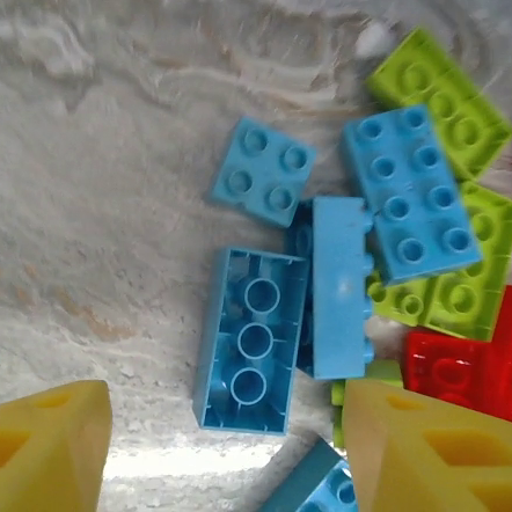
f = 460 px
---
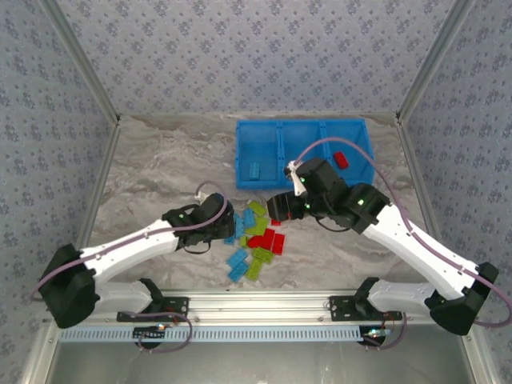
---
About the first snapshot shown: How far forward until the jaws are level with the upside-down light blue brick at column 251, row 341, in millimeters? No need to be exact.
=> 63 millimetres
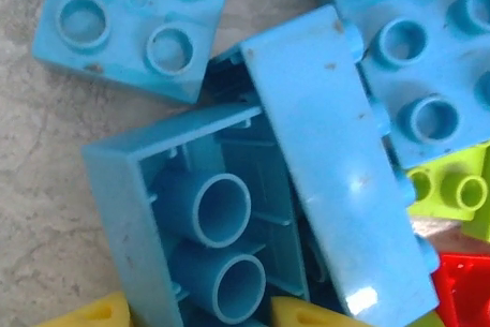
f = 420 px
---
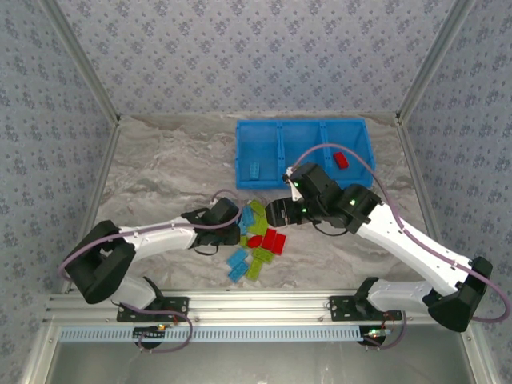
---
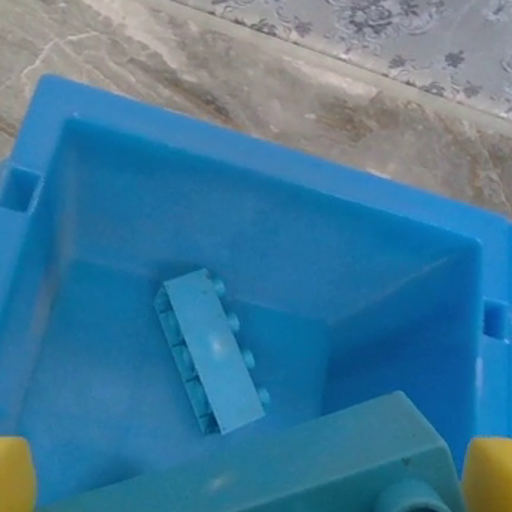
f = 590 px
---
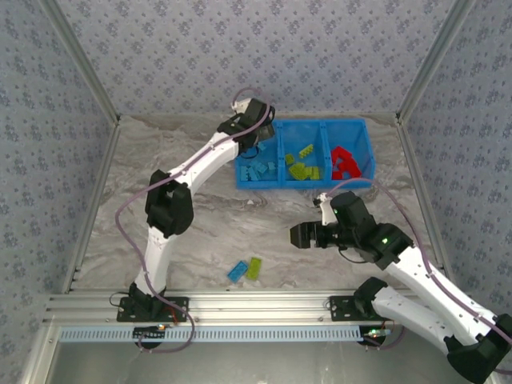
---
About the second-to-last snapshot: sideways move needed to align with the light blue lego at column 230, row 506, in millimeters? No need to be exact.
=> left: 2 millimetres
